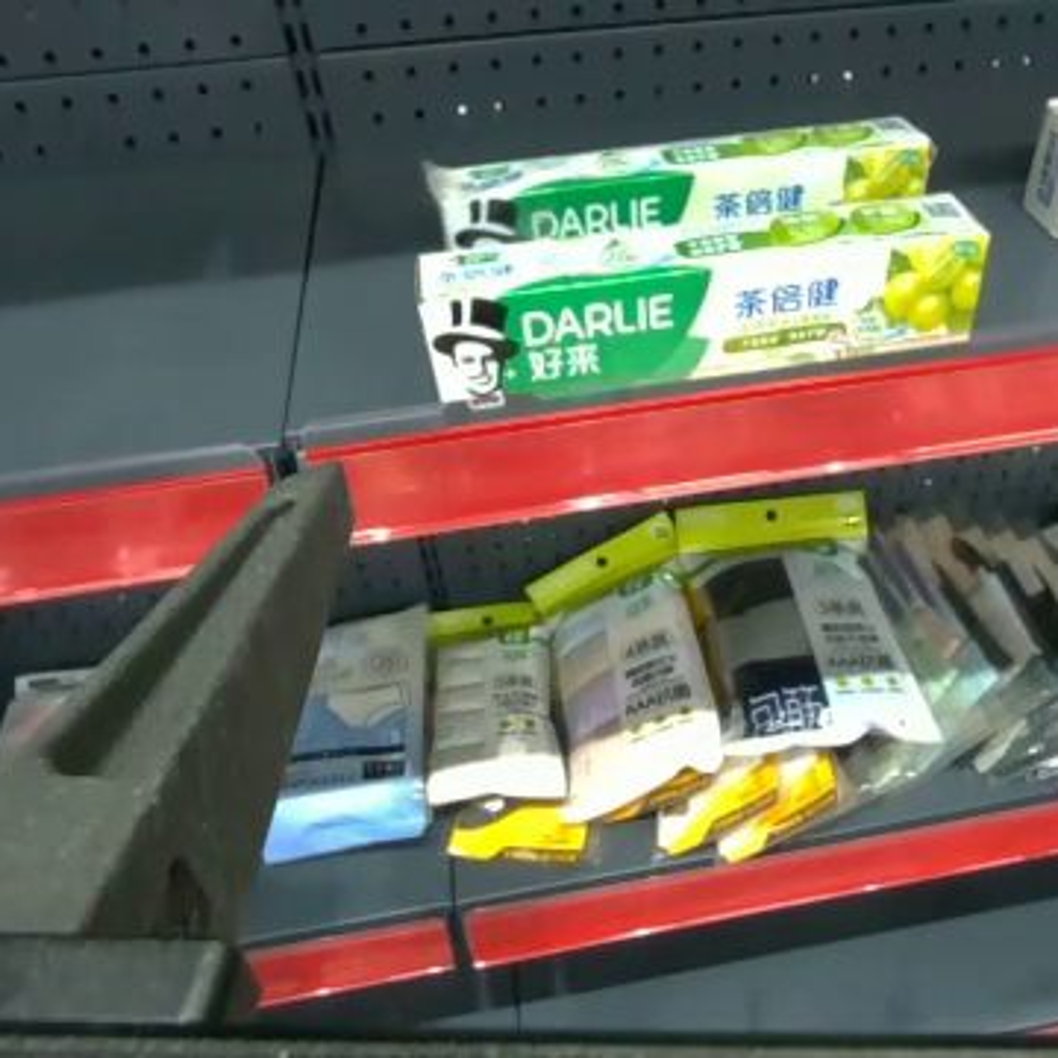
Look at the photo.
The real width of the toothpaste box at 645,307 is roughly 5.9 centimetres.
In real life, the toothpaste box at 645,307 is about 22.7 centimetres long.
